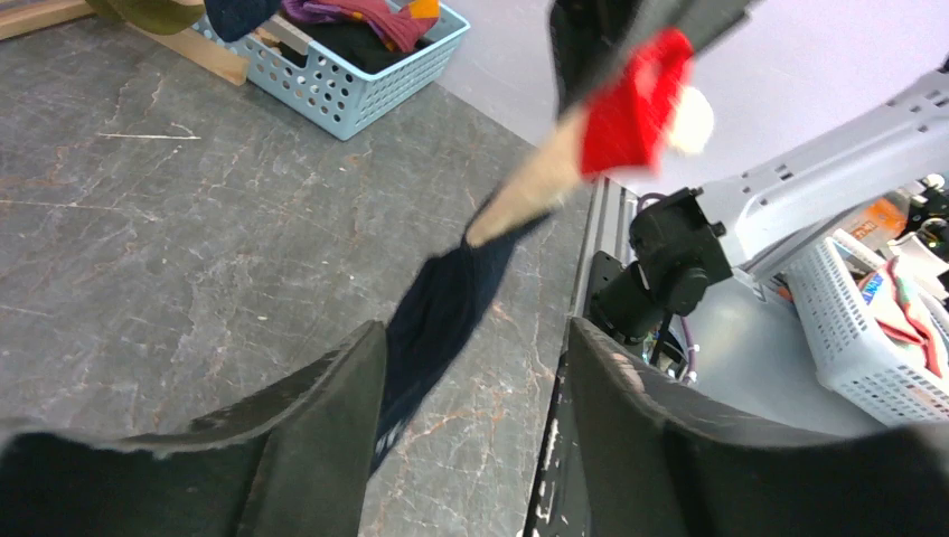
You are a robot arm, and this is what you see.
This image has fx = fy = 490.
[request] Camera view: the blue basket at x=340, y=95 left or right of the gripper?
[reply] I'm going with left.
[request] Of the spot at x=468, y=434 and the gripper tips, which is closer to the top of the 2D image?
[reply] The gripper tips are closer to the top edge than the spot at x=468, y=434.
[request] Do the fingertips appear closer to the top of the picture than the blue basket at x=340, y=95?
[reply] No.
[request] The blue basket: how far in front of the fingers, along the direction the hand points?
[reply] Looks like 341 millimetres.
